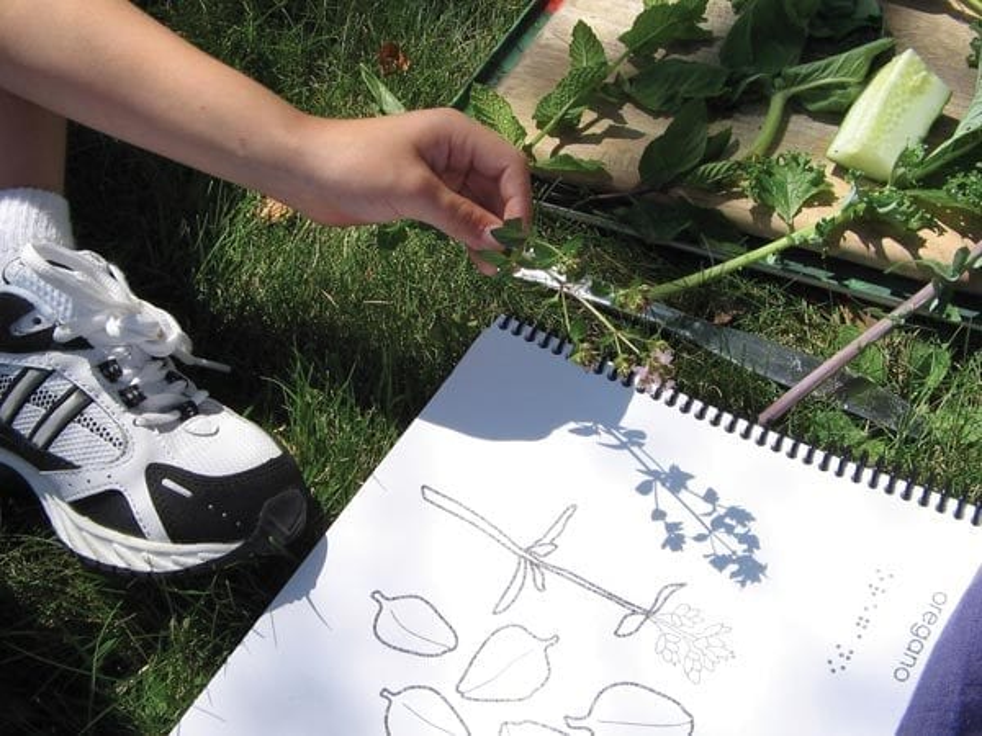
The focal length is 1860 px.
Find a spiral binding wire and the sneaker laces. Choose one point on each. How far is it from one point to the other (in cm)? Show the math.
Spiral binding wire: pixel (768, 437), depth ~ 88.7 cm
Sneaker laces: pixel (121, 329), depth ~ 91.5 cm
Gap in the image plane ~ 31.8 cm
Depth gap = 91.5 - 88.7 = 2.8 cm
Distance = sqrt(gap in the image plane**2 + depth gap**2) = sqrt(31.8**2 + 2.8**2) = 31.9 cm
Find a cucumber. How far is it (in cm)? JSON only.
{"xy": [889, 116], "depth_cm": 98.3}
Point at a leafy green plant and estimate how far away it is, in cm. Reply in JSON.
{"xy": [573, 290], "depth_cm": 94.7}
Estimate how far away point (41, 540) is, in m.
0.928
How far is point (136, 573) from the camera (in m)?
0.891
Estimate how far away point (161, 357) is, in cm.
93.7
